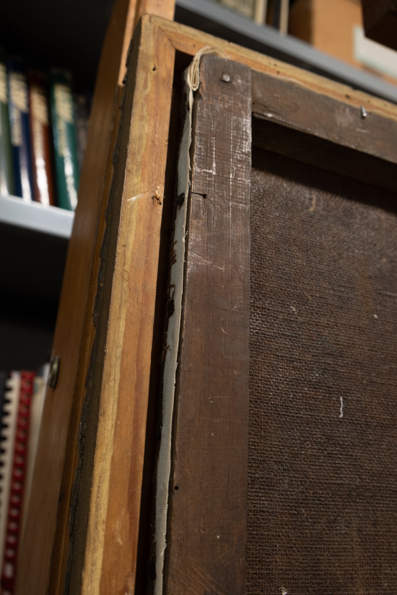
How much jaw opening does the book spine located at <19, 130> require?
3.1 cm

Between the book spine located at <19, 130> and the green book located at <64, 139>, what's the distance?
7.3 cm

What's the biggest dimension of the green book located at <64, 139>?
23.3 cm

Give me the longest visible dimension of the book spine located at <19, 130>.
22.8 cm

